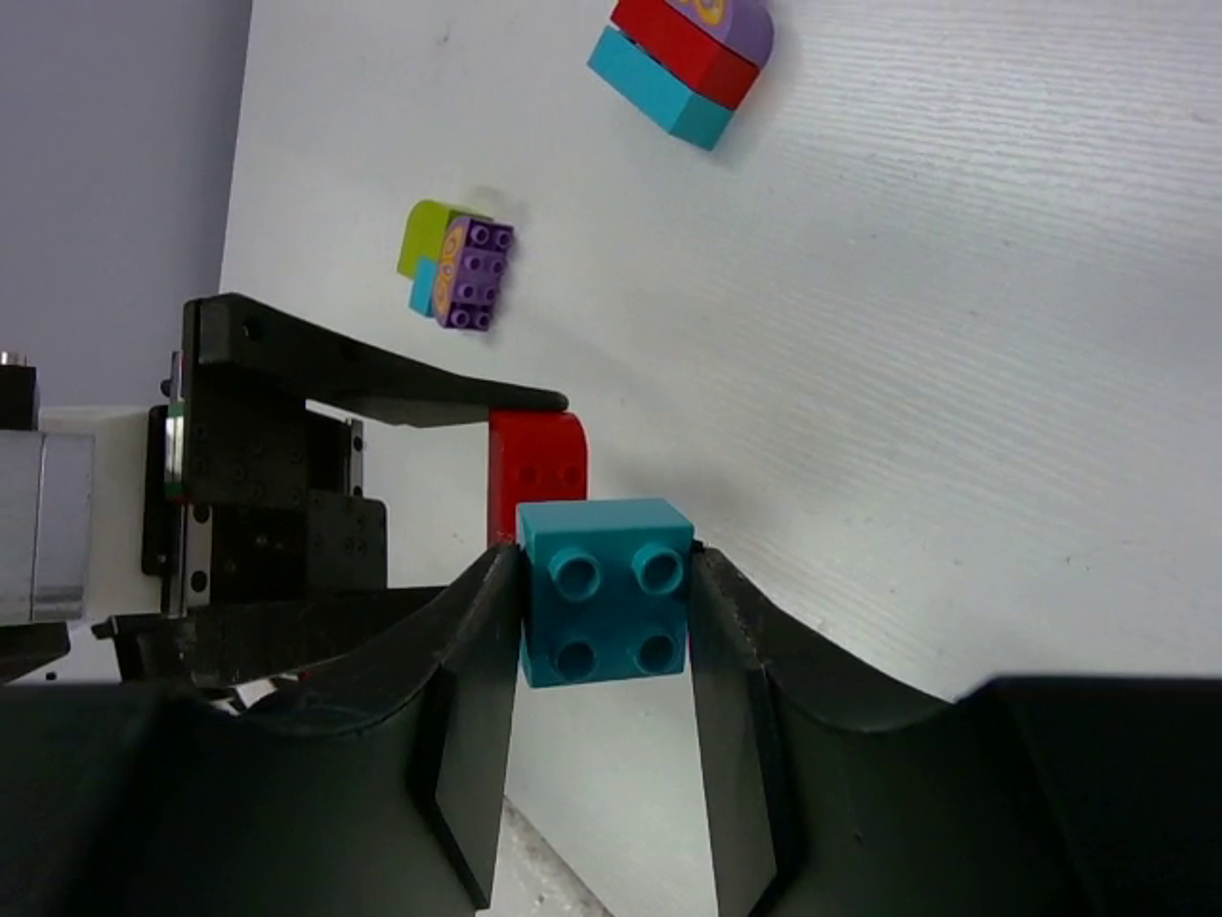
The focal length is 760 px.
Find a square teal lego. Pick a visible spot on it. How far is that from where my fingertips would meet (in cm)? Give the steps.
Where the fingertips would meet: at (604, 561), depth ≈ 14.9 cm
Square teal lego: at (604, 591), depth ≈ 13.9 cm
Ahead = object depth − fingertip depth = 13.9 − 14.9 = -1.0 cm
Right of the fingertips ≈ 0.0 cm
Down from the fingertips ≈ 0.4 cm
Distance = √(ahead² + right² + down²) = √((-1.0)² + 0.0² + 0.4²) = 1.1 cm
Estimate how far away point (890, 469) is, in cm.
29.0
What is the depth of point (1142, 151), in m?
0.231
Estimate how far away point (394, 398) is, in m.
0.255
